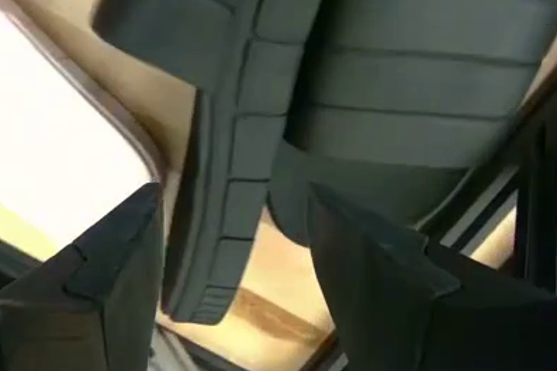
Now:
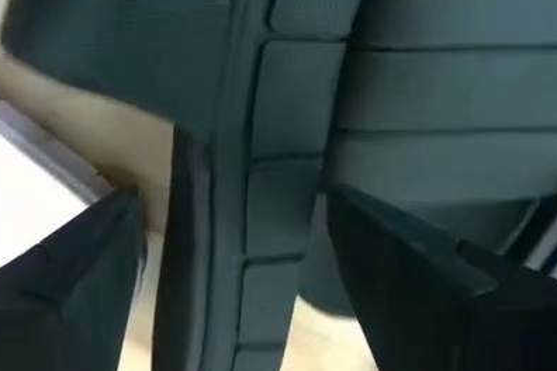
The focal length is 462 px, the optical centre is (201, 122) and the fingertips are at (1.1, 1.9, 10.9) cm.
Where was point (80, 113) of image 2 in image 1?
[124, 71]
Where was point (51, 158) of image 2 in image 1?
[101, 104]
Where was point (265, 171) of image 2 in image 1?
[246, 121]
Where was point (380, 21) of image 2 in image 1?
[331, 29]
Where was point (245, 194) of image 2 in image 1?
[233, 137]
